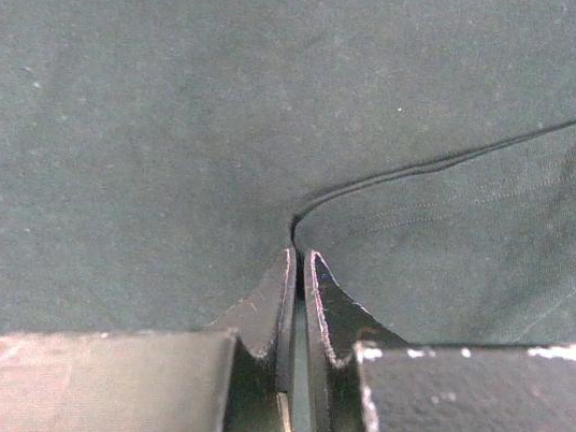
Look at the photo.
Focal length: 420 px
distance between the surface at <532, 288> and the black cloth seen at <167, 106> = 17.8 cm
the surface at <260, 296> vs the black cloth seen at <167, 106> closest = The surface at <260, 296>
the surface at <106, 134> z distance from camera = 17.1 cm
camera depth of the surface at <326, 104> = 16.3 cm
